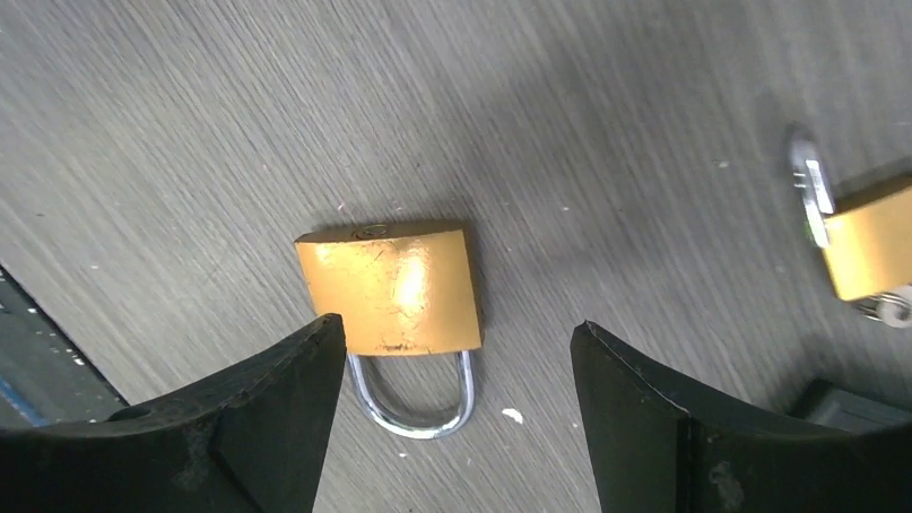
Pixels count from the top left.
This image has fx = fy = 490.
### Find the left/right offset of the brass padlock seen at (875, 232) relative to the tips of the gripper.
A. left by 13 centimeters
B. right by 13 centimeters
B

### Compute the distance along the gripper's forward axis from the finger tips to the brass padlock seen at (875, 232). Measure in centimetres. Round it.
2 centimeters.

